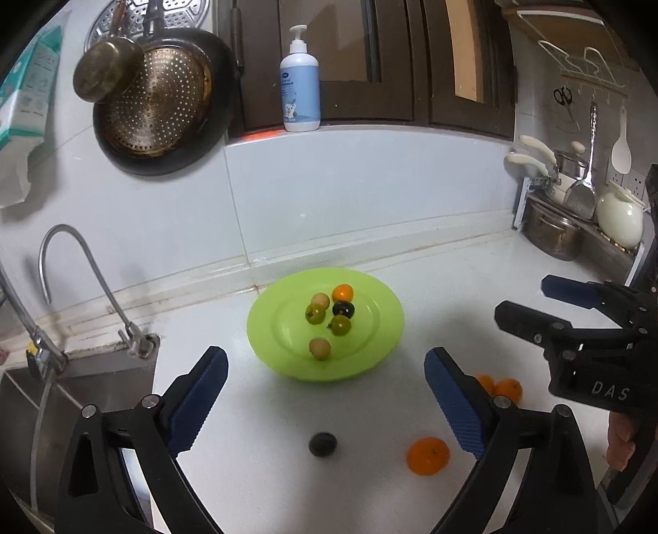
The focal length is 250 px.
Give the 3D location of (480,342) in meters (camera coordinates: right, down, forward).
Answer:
(0.220, 0.091, 0.303)

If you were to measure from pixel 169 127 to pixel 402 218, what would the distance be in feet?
1.412

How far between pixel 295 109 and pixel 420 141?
0.755 feet

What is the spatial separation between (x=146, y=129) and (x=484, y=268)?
62.0 centimetres

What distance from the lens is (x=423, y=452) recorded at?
175 millimetres

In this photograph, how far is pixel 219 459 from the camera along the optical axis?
0.656 feet

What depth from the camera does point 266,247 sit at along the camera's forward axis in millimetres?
420

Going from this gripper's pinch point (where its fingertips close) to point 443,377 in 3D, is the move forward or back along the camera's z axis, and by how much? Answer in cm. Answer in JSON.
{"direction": "back", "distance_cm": 4.4}

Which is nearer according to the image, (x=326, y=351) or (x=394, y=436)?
(x=394, y=436)

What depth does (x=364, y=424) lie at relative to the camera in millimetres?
235

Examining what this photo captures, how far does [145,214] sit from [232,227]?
14.9cm

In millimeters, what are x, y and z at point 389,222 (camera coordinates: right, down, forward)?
(122, -108, 472)

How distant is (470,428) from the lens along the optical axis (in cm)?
6.2

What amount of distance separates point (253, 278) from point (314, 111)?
297 millimetres

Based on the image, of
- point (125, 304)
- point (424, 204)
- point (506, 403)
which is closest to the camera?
point (506, 403)

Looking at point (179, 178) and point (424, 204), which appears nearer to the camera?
point (179, 178)

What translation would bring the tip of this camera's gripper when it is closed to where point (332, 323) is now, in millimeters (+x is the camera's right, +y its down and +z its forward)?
(9, 24, 195)

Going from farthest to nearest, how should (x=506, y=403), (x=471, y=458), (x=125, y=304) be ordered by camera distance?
(x=125, y=304) > (x=471, y=458) > (x=506, y=403)

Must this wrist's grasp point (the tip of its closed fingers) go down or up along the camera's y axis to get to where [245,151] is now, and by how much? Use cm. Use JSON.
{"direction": "up", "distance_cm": 21.9}

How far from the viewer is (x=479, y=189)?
19.43 inches

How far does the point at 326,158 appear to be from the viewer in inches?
14.39

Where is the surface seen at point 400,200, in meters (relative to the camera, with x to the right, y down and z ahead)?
(0.141, -0.149, 0.450)

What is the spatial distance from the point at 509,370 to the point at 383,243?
1.051ft

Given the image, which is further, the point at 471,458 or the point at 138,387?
the point at 138,387

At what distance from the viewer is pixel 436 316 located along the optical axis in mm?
354

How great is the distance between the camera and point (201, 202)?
0.340 metres

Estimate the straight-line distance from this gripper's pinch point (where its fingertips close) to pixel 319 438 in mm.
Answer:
140
